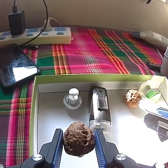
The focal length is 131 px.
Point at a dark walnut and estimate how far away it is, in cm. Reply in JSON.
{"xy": [79, 141], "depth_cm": 9.8}
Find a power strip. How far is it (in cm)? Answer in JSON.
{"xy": [29, 37], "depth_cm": 29.3}
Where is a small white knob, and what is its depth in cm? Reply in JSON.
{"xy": [72, 98], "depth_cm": 17.3}
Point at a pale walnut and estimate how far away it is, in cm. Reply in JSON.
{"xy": [133, 98], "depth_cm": 18.5}
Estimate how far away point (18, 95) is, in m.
0.193
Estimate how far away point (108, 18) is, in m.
0.424
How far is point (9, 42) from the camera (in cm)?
28.6
